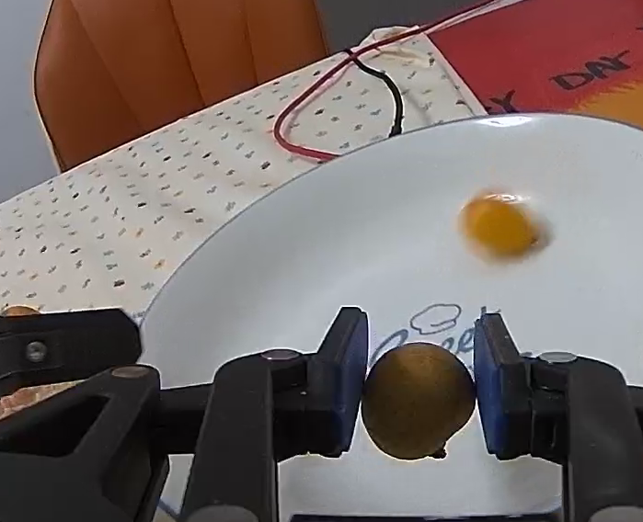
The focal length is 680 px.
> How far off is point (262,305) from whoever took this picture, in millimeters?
282 mm
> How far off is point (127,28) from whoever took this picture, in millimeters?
1035 mm
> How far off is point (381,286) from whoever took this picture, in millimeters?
278 mm
